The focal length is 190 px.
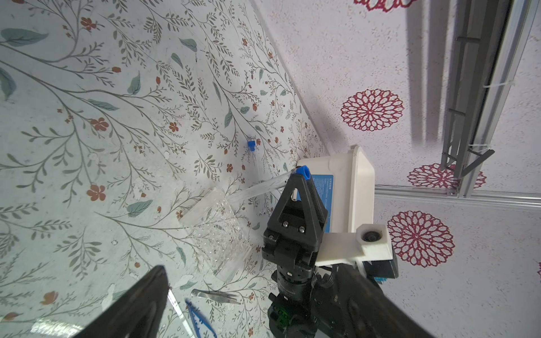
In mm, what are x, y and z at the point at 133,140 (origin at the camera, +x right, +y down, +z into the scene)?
(-160, -34, 252)

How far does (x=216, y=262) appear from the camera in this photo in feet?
1.153

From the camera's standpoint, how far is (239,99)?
15.62 inches

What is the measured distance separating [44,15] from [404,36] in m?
0.600

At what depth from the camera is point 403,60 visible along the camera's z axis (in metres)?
0.451

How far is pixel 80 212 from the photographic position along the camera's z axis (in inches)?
8.36

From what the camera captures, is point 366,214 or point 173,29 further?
point 366,214

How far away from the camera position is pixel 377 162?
781mm

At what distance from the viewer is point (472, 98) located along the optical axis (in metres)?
0.342

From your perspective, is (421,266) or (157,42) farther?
(421,266)

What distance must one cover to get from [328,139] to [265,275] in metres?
0.545

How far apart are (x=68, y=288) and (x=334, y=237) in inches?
12.38

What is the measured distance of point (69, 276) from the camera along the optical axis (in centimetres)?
20.6

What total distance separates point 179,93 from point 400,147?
2.428ft

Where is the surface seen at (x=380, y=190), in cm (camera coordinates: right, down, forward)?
(59.9, 10.2, 89.7)

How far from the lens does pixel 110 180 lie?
0.233m

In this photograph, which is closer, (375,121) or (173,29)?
(173,29)
